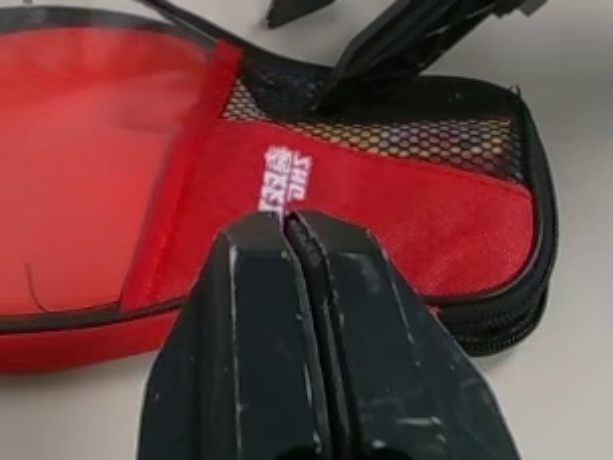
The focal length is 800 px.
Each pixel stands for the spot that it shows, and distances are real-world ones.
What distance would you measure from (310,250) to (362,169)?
19.8 cm

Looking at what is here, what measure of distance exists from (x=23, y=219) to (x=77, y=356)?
57mm

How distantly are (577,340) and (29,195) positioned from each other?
188 mm

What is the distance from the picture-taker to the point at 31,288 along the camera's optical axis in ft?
0.805

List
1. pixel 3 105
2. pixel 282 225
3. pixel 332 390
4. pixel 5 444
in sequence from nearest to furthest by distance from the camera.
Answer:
pixel 332 390 < pixel 282 225 < pixel 5 444 < pixel 3 105

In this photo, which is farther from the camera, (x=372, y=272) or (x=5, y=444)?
(x=5, y=444)

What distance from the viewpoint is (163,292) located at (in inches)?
9.70

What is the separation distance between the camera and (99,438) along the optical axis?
0.748ft

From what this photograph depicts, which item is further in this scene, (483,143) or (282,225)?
(483,143)

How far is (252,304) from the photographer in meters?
0.072

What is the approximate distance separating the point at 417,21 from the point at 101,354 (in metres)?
0.159

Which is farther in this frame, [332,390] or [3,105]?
[3,105]

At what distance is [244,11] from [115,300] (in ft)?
0.590

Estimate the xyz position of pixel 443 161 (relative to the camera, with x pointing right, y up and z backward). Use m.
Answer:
(0.047, 0.024, -0.285)

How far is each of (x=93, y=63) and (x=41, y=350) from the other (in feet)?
0.453

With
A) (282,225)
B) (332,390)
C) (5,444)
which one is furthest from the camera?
(5,444)

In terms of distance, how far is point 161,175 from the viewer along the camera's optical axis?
282 mm

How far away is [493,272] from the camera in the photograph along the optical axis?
9.95 inches

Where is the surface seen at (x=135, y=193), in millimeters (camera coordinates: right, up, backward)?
(-61, 13, -277)

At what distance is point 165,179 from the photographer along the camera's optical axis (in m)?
0.277

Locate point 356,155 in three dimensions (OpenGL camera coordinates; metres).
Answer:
(0.017, 0.026, -0.283)

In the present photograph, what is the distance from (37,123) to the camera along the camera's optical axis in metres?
0.297

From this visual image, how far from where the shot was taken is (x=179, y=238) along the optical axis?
0.260 meters
